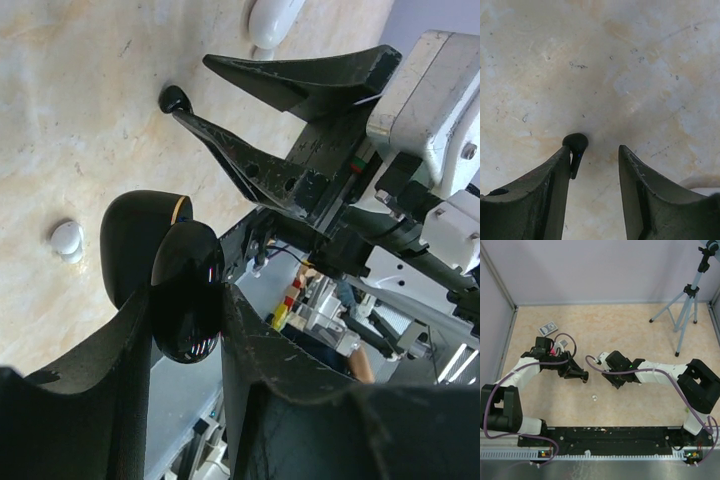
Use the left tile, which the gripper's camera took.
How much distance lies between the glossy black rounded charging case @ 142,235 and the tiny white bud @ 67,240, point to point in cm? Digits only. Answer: 11.6
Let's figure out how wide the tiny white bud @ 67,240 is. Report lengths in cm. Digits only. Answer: 1.9
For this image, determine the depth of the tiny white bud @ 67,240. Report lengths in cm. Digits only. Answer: 24.9
